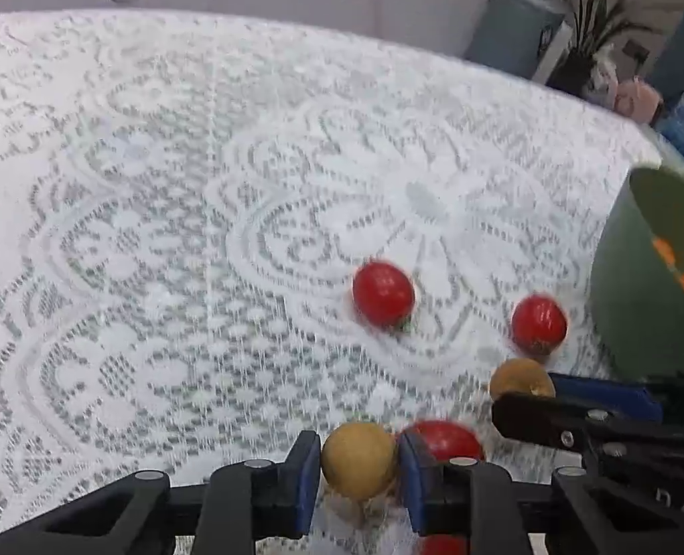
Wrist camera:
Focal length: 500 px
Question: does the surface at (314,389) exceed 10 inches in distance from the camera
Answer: No.

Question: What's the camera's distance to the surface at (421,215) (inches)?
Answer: About 11.7 inches.

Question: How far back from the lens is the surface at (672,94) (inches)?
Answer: About 84.8 inches.

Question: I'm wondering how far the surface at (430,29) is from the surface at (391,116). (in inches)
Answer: About 57.7 inches.

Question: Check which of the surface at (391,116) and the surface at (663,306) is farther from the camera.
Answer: The surface at (391,116).

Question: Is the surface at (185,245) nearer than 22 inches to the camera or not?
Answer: Yes.

